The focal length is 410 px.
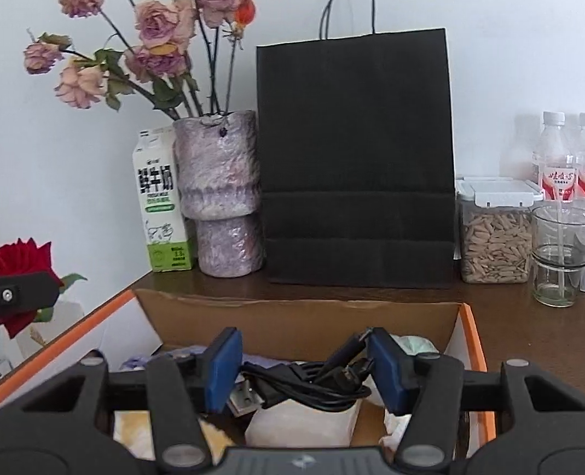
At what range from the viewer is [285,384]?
0.450ft

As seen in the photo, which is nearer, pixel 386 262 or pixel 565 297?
pixel 565 297

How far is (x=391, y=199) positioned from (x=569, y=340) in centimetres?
27.6

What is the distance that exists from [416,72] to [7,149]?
99.0 cm

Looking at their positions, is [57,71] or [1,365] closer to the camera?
[57,71]

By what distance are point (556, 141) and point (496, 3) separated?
22.2cm

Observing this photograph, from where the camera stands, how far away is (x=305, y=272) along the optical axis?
0.56 metres

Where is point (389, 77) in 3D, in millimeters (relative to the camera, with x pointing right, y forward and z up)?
(118, 462, 197)

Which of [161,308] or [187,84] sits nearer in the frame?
[161,308]

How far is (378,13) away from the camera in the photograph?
53.1cm

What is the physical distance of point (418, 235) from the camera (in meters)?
0.50

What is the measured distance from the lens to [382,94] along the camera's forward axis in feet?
1.55

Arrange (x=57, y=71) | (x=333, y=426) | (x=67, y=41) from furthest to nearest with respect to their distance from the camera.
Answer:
1. (x=57, y=71)
2. (x=67, y=41)
3. (x=333, y=426)

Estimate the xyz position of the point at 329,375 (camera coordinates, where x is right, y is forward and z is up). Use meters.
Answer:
(0.013, 0.139, -0.049)

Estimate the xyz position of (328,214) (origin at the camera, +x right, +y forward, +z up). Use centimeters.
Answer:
(4.7, 53.6, 3.0)

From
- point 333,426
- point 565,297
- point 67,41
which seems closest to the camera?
point 333,426

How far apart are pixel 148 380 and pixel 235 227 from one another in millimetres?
523

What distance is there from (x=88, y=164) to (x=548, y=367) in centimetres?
86.6

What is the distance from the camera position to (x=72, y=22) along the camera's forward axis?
69.2 cm

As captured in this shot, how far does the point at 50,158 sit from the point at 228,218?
54.7cm

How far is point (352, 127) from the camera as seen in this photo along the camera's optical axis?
0.50 metres

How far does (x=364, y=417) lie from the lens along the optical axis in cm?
29.3

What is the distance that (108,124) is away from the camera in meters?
0.74
